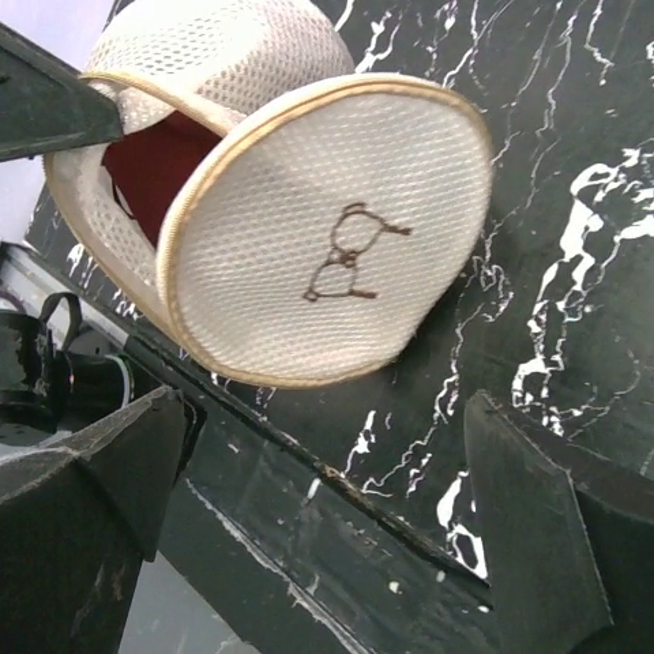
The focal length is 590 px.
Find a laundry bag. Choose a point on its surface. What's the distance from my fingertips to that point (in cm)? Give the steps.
Where the fingertips would meet: pixel (319, 403), depth ≈ 14.9 cm
Laundry bag: pixel (275, 214), depth ≈ 22.4 cm
Forward = object depth - fingertip depth = 22.4 - 14.9 = 7.5 cm
Right of the fingertips ≈ -2.1 cm
Down from the fingertips ≈ -6.2 cm
Distance = √(forward² + right² + down²) = √(7.5² + (-2.1)² + (-6.2)²) = 10.0 cm
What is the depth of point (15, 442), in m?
0.410
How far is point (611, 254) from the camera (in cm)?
28.8
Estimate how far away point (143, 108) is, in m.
0.195
